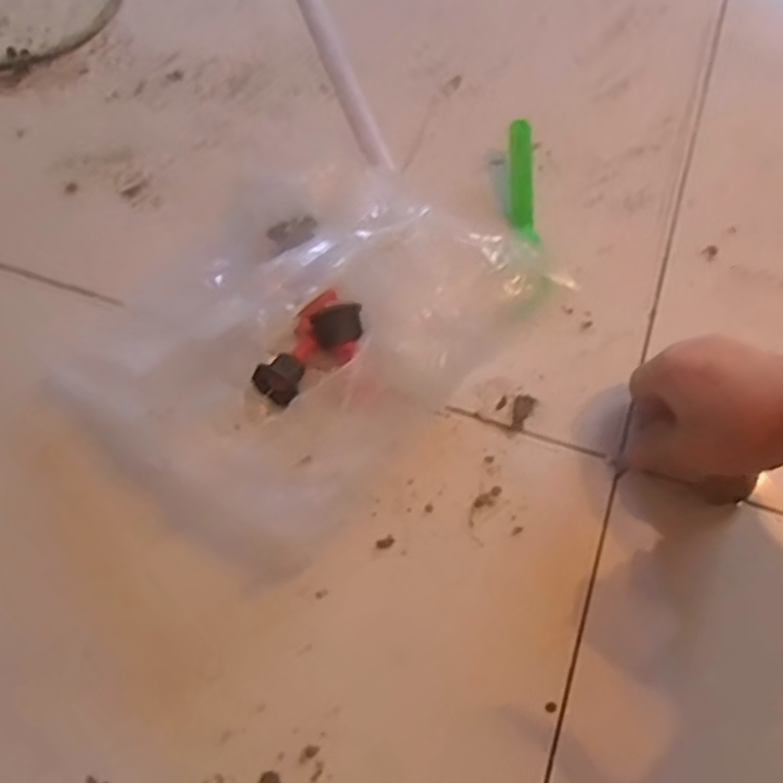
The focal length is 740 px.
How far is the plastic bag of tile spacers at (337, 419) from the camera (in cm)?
45.7
